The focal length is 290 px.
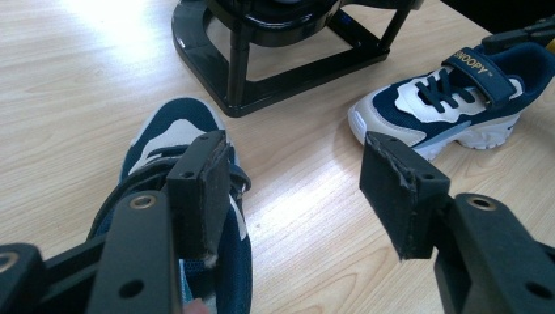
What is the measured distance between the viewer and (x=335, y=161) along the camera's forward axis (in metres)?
0.285

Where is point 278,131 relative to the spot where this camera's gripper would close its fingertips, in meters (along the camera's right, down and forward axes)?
(-0.004, -0.021, 0.185)

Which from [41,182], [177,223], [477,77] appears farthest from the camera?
[477,77]

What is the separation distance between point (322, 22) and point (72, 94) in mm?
243

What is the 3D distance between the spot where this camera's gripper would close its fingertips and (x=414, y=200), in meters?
0.048

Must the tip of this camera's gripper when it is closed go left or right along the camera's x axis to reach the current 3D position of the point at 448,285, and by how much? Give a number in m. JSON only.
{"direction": "right", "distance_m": 0.036}

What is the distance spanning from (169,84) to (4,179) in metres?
0.158

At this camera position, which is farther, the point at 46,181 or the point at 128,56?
the point at 128,56

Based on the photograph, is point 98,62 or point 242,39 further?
point 98,62

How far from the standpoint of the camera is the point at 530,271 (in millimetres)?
52

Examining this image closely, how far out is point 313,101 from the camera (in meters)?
0.328

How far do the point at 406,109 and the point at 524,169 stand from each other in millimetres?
187

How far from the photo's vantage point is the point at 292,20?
0.224 metres

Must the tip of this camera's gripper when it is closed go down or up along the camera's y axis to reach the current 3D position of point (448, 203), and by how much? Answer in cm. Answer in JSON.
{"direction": "down", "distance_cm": 1.7}

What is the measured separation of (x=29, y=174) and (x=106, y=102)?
0.292ft

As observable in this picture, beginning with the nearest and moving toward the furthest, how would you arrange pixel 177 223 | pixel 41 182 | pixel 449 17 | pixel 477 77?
pixel 177 223 < pixel 41 182 < pixel 477 77 < pixel 449 17

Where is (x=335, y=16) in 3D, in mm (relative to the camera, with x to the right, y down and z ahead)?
(90, -215, 433)

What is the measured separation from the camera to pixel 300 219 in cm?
24.2

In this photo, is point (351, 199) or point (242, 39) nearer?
point (242, 39)

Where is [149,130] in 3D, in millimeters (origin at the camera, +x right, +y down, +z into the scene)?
(-94, -20, 209)

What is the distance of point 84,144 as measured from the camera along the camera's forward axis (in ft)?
0.795

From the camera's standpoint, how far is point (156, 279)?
5.1cm

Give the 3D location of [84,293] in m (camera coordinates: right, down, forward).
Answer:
(-0.043, 0.030, 0.062)

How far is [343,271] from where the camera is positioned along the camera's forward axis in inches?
8.79

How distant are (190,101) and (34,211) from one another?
0.138 metres

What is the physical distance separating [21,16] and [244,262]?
38.3 cm

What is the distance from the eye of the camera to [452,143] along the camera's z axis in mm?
333
